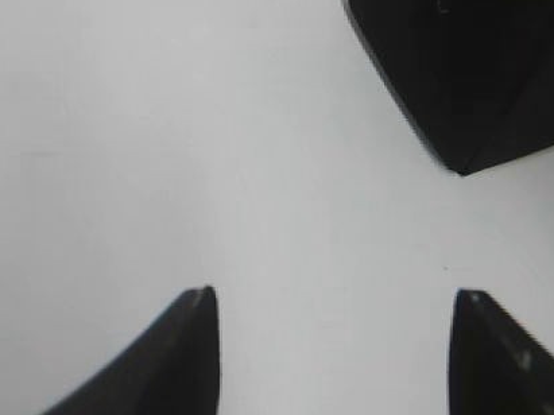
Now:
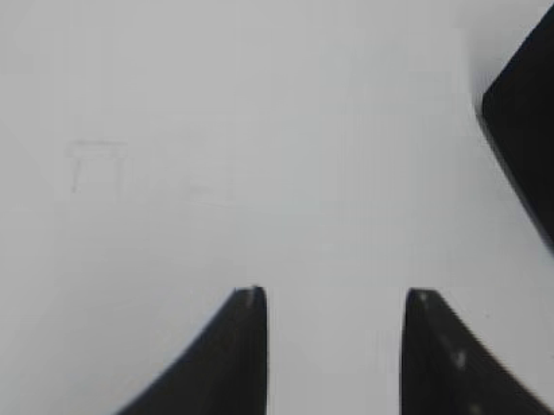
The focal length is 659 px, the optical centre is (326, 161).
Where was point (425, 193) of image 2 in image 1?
[294, 109]
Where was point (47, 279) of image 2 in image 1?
out of view
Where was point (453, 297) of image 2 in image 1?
[334, 223]
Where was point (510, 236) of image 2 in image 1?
[388, 143]
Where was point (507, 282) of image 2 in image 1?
[388, 195]
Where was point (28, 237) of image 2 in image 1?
out of view
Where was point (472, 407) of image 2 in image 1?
on the gripper
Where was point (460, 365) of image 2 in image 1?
on the gripper
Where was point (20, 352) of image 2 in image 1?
out of view
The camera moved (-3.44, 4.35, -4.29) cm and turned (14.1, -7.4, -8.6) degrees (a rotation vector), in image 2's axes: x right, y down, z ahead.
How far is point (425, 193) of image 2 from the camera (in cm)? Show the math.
Same point in image 1: (294, 109)
Lens distortion: small
Without the rotation = (294, 109) rotated by (-14.1, 7.4, 8.6) degrees = (375, 274)
Shift in y = 274 - 193 = 81 px
Pixels from centre = 274 - 161 = 113 px
Depth = (focal length × move down - pixels from centre × move ahead) / shift = (659 × 4.35 - 113 × (-4.29)) / 81 = (2866.65 - (-484.77)) / 81 = 3351.42 / 81 = 41.4 cm
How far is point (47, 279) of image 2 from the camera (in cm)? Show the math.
Same point in image 1: out of view, so can't triangulate
Depth by eye ≈ 34.2 cm
